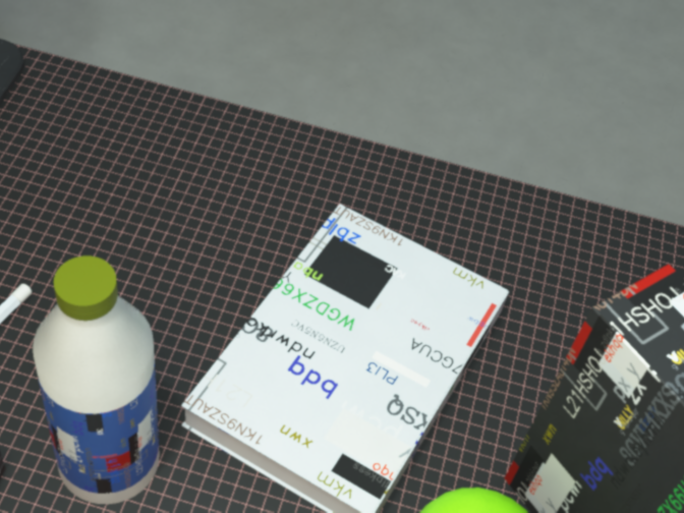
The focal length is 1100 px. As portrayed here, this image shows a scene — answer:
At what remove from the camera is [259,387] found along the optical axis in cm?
69.3

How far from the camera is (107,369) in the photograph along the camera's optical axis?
1.817ft

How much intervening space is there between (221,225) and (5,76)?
0.716 feet

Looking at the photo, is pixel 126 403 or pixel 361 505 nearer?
pixel 126 403

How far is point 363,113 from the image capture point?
1.841 meters

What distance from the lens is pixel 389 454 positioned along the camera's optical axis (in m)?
0.675

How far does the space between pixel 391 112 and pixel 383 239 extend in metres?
1.099

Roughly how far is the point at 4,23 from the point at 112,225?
122.5 centimetres

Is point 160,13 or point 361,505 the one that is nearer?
point 361,505

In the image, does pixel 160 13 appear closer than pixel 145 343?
No

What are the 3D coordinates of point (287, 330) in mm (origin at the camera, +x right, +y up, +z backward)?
(-36, -49, -721)

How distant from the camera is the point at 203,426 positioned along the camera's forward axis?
2.261 feet

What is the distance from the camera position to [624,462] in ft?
1.905

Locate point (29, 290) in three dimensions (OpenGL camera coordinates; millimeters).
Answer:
(-213, -23, -740)

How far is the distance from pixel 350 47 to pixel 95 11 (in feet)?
1.491

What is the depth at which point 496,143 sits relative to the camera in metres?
1.832

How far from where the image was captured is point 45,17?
189.9 cm
